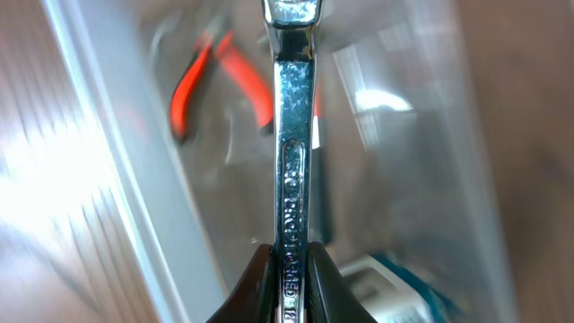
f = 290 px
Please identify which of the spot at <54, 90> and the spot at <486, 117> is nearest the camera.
The spot at <54, 90>.
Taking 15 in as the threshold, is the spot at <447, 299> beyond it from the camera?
No.
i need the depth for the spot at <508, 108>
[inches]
Approximately 10.9 in.
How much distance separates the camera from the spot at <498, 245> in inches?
Approximately 11.1 in.
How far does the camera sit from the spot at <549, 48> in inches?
Approximately 11.1 in.
